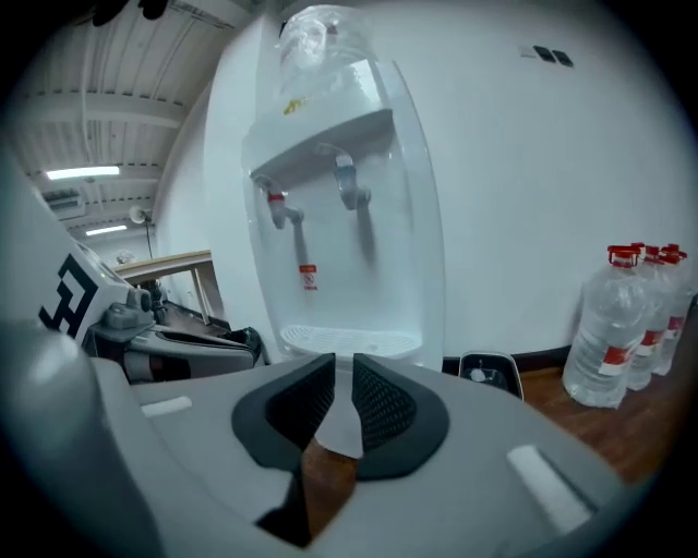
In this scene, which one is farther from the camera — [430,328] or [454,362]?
[454,362]

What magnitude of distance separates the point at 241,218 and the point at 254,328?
0.472 metres

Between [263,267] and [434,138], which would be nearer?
[263,267]

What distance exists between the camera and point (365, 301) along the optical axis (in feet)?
0.776

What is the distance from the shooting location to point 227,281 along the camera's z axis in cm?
69.3

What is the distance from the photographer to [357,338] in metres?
0.233

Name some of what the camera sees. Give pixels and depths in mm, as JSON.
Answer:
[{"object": "dispenser", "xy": [339, 218], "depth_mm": 225}]

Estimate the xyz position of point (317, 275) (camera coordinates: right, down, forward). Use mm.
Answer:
(-49, 0, 261)

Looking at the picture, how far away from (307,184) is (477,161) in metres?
0.516

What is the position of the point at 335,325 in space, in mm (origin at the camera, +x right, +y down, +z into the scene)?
(-22, 84, 267)

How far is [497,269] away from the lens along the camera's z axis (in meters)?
0.404

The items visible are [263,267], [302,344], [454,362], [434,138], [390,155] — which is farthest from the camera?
[454,362]

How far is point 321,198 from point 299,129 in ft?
0.349

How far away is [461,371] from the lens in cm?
39.3

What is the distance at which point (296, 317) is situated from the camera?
11.52 inches

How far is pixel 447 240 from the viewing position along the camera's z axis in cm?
45.1

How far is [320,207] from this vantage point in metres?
0.233
